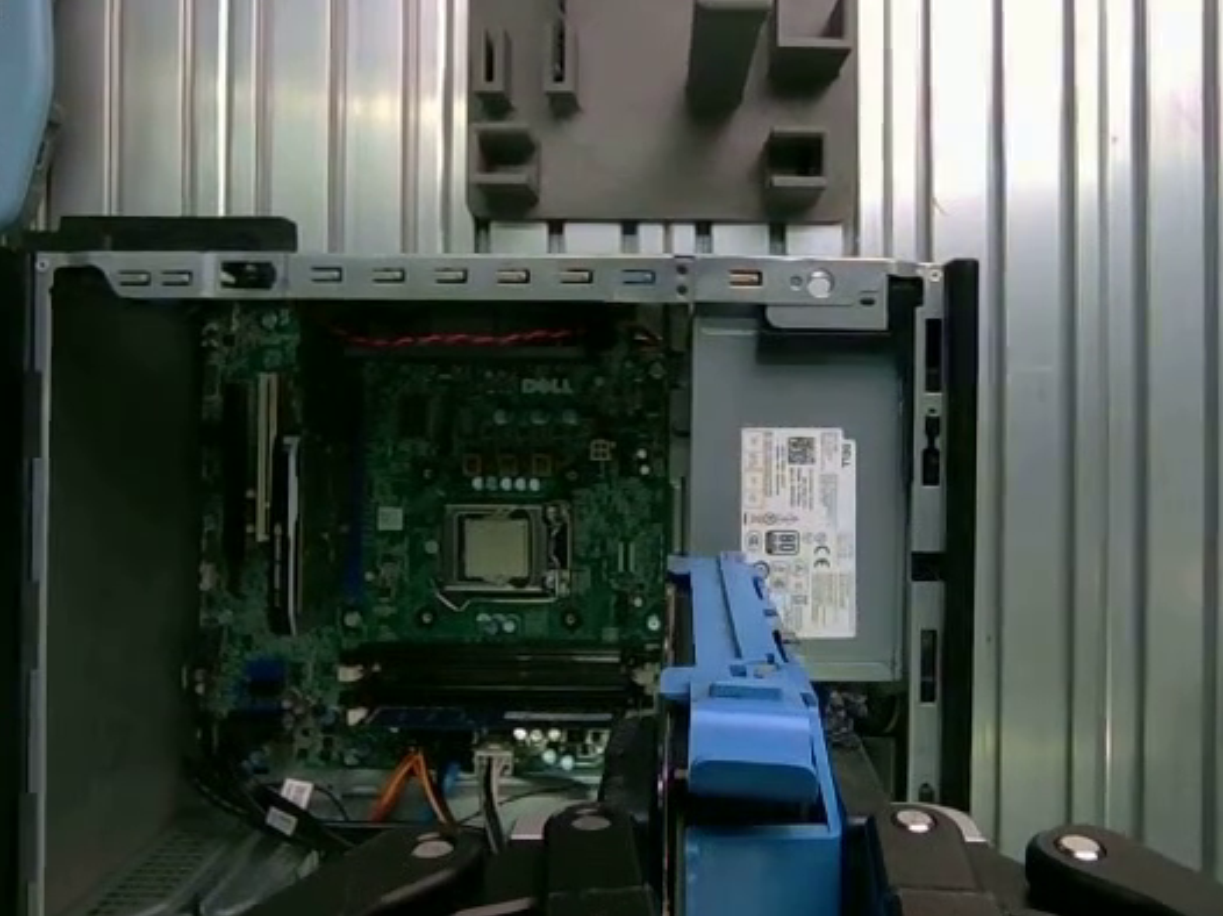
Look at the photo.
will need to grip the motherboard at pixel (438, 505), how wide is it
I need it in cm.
roughly 24.2 cm
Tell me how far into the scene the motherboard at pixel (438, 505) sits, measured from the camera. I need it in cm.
roughly 47.5 cm
